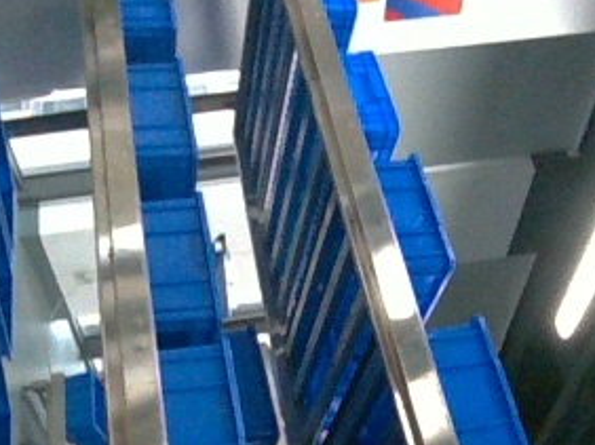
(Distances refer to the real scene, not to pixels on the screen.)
spatial distance pixel (444, 353) to pixel (412, 203) - 45cm
pixel (363, 182) z-depth - 197cm
straight-line distance pixel (363, 182) to pixel (461, 431) - 62cm
camera distance pixel (404, 216) minus pixel (461, 431) - 40cm
pixel (412, 203) vs pixel (444, 353) closest - Pixel (444, 353)
depth at pixel (363, 186) - 196cm
line length pixel (363, 186) to pixel (404, 216) - 14cm
